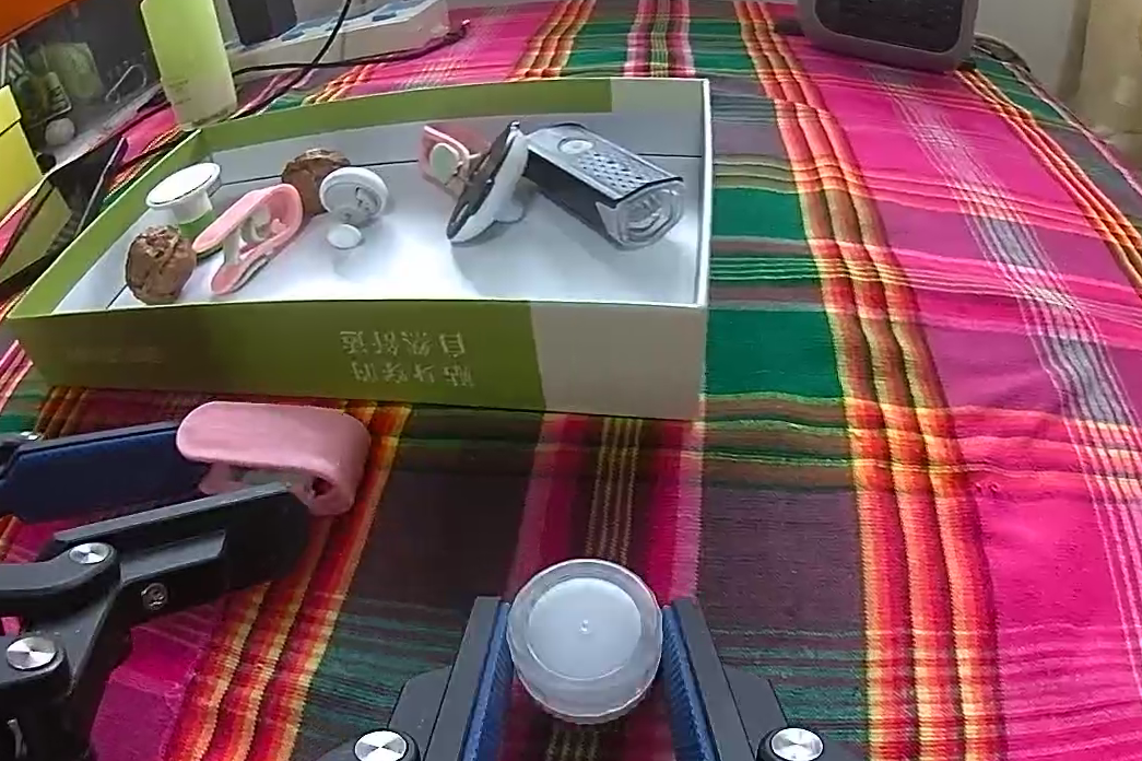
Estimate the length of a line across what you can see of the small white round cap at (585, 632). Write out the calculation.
Actual span: about 2.9 cm
Edges: (585, 560), (585, 724)
Apparent span = 724 - 560 = 164 px
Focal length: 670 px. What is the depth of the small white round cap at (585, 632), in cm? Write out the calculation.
Distance from the camera = focal length * actual span / apparent span = 670 * 2.9 / 164 = 11.8 cm
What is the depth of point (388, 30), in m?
0.403
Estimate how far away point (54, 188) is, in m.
0.328
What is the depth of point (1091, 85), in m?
0.441
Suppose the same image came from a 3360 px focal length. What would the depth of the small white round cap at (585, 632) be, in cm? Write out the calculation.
Distance from the camera = focal length * actual span / apparent span = 3360 * 2.9 / 164 = 59.4 cm
